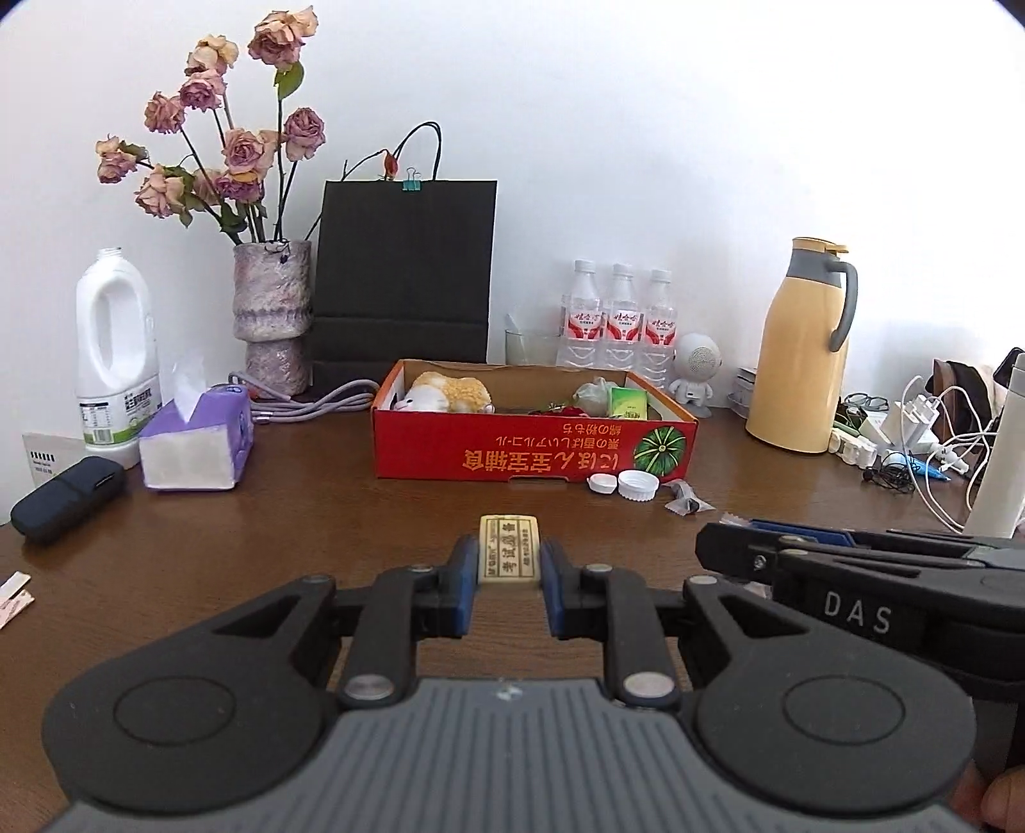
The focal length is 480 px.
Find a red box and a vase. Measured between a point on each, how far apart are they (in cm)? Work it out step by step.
Red box: at (507, 443), depth ≈ 45.1 cm
Vase: at (272, 307), depth ≈ 61.2 cm
Gap across the image ≈ 38.7 cm
Depth gap = 61.2 - 45.1 = 16.1 cm
Distance = √(gap across the image² + depth gap²) = √(38.7² + 16.1²) = 41.9 cm
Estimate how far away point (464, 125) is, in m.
0.643
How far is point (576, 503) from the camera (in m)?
0.438
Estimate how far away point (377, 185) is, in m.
0.586
